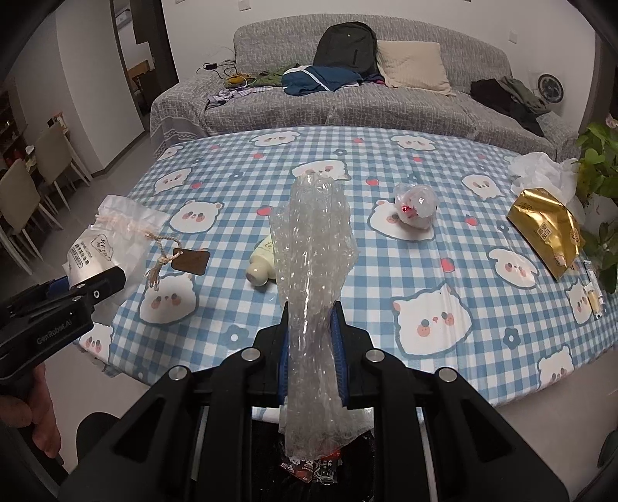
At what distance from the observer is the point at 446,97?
93.1 centimetres

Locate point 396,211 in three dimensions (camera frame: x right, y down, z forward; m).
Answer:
(0.123, -0.061, 0.346)

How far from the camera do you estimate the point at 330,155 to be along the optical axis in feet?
1.486

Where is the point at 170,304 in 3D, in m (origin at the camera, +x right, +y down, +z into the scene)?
(-0.193, 0.070, 0.270)

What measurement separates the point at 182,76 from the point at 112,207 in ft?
6.539

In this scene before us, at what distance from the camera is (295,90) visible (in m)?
0.908

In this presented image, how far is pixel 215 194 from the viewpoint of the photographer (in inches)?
15.82

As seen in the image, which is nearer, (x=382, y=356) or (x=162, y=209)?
(x=382, y=356)

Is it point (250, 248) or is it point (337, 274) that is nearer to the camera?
point (337, 274)

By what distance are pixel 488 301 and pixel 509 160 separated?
0.491m

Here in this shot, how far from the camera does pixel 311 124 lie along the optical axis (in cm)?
91.9

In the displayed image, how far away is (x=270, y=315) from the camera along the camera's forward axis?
0.258m

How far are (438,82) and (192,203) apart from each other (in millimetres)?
1393

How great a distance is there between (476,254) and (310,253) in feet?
0.959

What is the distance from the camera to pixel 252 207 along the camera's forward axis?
0.369 metres

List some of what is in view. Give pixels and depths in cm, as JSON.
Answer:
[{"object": "table", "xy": [483, 294], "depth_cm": 25.1}]

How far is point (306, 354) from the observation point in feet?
0.314

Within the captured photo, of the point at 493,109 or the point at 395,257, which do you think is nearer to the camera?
the point at 395,257
